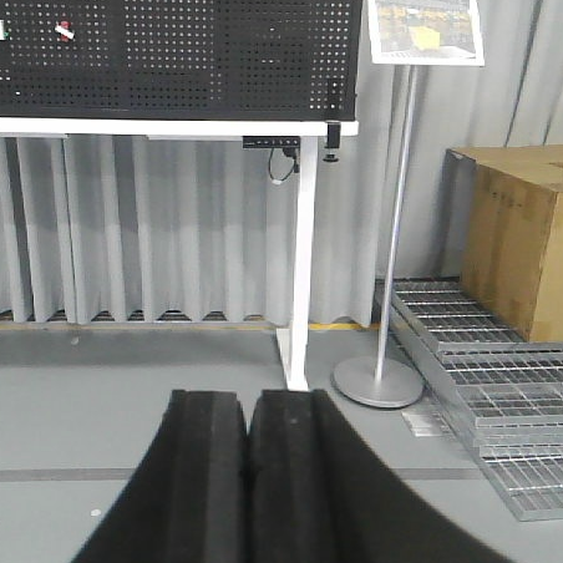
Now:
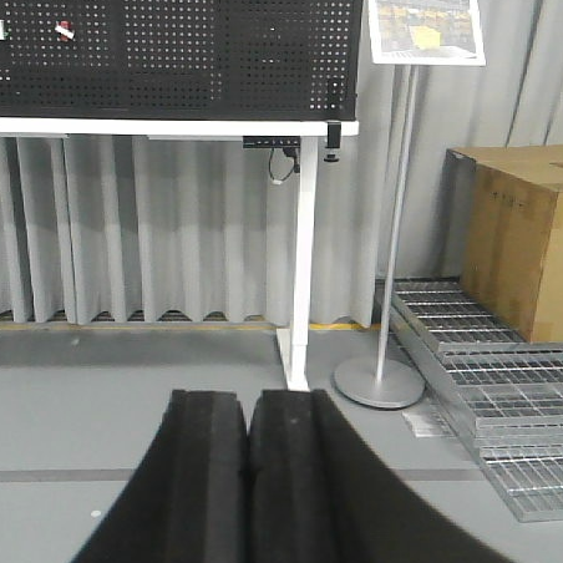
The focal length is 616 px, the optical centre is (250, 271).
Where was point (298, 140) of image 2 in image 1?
[297, 140]
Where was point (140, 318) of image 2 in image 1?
[139, 317]
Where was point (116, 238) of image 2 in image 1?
[116, 238]
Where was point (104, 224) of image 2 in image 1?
[104, 224]
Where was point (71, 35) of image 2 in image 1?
[71, 35]
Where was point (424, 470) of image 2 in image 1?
[423, 469]
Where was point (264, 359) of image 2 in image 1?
[264, 359]
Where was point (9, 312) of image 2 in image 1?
[9, 311]
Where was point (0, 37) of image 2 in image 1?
[0, 38]
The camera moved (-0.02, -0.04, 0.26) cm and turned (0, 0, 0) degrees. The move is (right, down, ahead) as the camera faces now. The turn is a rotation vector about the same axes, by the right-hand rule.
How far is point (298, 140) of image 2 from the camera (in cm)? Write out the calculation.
Match in image 1: (297, 140)
Lens distortion: small
Without the rotation = (297, 140) rotated by (0, 0, 0) degrees = (297, 140)
Disparity in x = 297 − 298 = -1 px, too small to triangulate
Depth by eye ≈ 135.8 cm
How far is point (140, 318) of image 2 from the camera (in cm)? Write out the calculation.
Match in image 1: (139, 317)
Lens distortion: small
Without the rotation = (139, 317) rotated by (0, 0, 0) degrees = (139, 317)
Disparity in x = 139 − 140 = -1 px, too small to triangulate
Depth by eye ≈ 226.0 cm
